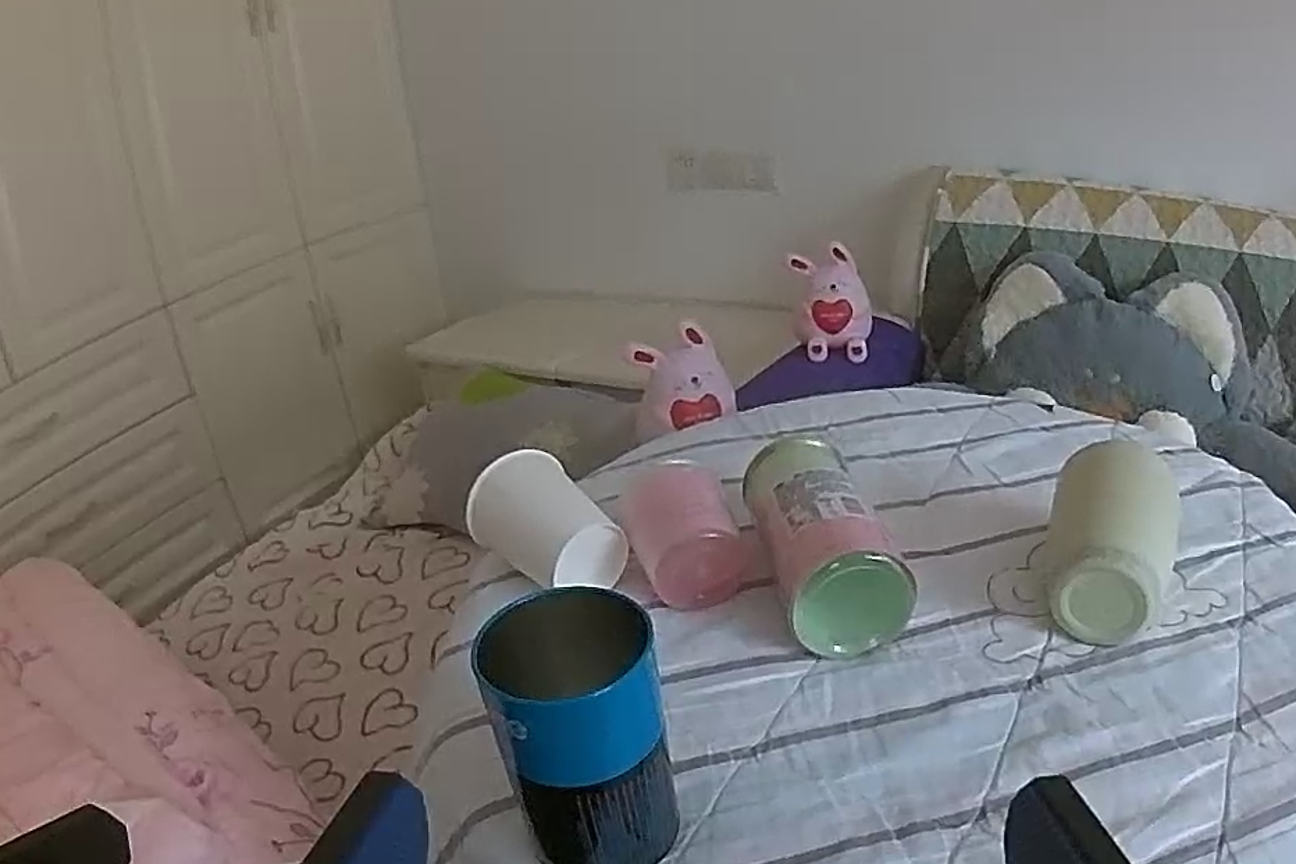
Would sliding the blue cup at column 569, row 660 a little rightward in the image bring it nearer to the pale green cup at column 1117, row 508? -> Yes
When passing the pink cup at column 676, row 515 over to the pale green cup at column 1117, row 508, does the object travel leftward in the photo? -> No
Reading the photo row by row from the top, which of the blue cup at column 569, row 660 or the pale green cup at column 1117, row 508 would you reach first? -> The pale green cup
